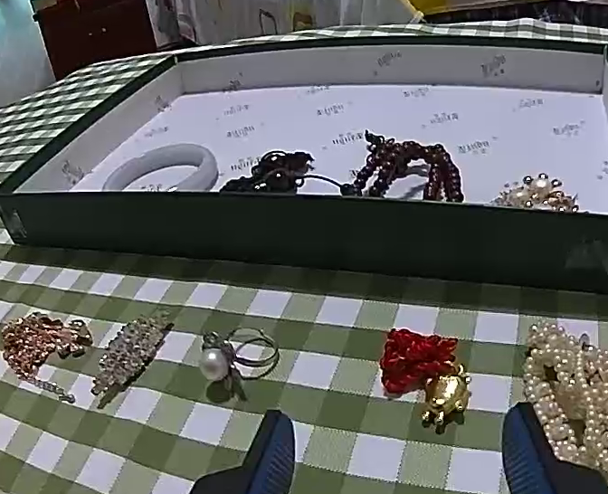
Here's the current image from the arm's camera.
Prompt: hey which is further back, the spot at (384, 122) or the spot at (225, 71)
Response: the spot at (225, 71)

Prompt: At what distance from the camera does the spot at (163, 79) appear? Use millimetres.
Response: approx. 420 mm

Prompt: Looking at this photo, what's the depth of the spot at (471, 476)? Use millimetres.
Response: approx. 139 mm

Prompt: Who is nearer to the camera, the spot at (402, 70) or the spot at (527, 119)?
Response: the spot at (527, 119)

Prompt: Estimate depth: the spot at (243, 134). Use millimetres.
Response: approx. 349 mm

